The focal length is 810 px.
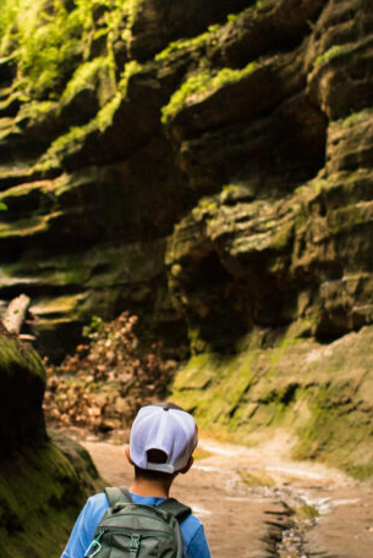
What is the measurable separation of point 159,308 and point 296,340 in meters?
6.84

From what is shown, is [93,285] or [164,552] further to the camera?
[93,285]

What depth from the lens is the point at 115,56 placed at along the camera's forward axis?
21746mm

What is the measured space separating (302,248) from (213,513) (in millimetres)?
7726

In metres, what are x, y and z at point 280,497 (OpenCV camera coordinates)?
(1.20, 2.79, 10.18)

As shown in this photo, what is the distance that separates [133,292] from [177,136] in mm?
5154

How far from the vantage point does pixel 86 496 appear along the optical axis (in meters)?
7.46

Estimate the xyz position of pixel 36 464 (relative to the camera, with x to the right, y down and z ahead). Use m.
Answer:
(-1.23, 1.52, 6.49)

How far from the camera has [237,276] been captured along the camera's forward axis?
1774 centimetres

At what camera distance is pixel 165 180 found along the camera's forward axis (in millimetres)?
21625

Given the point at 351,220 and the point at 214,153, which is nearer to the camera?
the point at 351,220

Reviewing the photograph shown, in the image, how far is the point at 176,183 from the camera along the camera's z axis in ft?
69.9

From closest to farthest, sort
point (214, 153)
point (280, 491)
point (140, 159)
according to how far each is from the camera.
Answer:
point (280, 491) → point (214, 153) → point (140, 159)

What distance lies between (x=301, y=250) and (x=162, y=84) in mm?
6499

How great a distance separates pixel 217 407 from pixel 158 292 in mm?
5750

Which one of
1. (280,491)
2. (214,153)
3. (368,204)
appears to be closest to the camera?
(280,491)

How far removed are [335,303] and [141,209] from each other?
974cm

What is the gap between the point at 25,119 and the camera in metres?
27.8

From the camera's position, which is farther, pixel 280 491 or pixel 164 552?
pixel 280 491

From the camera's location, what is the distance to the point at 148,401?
18.8 meters

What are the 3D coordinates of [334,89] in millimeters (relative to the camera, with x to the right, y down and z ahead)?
(2587, -3297, 14560)

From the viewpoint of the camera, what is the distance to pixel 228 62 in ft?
59.2

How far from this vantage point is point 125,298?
22.8 meters
